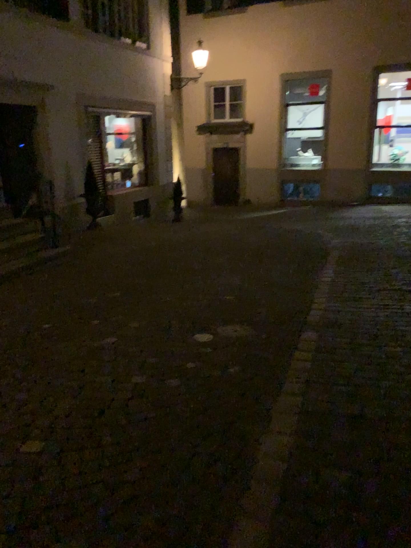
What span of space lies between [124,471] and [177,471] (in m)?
0.25

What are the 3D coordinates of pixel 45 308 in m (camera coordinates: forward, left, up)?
(4.44, 1.56, -0.39)

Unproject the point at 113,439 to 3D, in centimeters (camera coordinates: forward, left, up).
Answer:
(235, 47, -88)

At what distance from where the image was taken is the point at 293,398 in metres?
2.78

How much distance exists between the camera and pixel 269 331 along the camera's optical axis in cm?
391

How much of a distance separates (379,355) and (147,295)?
244 cm

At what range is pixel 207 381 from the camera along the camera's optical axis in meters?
3.02

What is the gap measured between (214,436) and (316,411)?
643mm

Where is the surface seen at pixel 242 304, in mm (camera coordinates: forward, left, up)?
(4625, -379, -366)

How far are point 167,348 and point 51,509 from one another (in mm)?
1739

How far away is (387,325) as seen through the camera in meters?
3.95

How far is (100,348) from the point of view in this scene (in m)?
3.51

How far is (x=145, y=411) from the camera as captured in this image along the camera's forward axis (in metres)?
2.62

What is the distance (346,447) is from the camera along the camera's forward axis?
2273 millimetres

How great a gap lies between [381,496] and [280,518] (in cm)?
45

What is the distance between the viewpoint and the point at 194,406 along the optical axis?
269 cm

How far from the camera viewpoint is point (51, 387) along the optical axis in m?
2.89

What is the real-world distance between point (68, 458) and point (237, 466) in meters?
0.81
